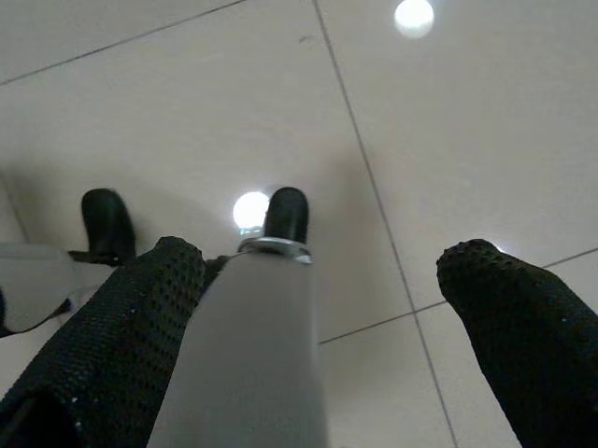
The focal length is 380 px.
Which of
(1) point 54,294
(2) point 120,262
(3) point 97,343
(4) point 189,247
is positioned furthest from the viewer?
(2) point 120,262

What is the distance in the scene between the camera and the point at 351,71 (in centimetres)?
58.9

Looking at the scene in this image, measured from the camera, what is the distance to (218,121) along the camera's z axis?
59.5 cm

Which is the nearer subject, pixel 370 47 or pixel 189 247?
pixel 189 247

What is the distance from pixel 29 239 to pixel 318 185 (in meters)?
0.477

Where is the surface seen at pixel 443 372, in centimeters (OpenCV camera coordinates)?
(24.7, 25.4, 63.2)

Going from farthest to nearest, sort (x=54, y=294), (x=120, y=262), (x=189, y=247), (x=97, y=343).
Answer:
(x=120, y=262) → (x=54, y=294) → (x=189, y=247) → (x=97, y=343)

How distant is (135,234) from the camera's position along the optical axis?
62.3 cm

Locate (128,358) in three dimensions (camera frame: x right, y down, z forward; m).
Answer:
(-0.028, 0.023, 0.063)

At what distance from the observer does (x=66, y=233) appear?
1.999 feet

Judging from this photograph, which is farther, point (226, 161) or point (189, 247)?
point (226, 161)

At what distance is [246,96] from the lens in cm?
59.2

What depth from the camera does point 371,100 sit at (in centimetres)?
59.5

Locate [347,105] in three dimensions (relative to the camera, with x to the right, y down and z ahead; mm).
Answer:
(79, -185, 595)

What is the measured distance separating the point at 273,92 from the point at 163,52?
0.181 metres

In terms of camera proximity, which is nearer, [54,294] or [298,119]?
[54,294]

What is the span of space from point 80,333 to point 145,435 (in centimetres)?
2.2

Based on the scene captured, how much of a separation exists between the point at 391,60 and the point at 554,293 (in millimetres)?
592

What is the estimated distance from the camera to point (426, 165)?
60.6 cm

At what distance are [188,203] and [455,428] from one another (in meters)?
0.593

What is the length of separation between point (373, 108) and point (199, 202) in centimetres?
31.5

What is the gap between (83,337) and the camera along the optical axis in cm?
6.2

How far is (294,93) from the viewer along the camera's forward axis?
1.943ft
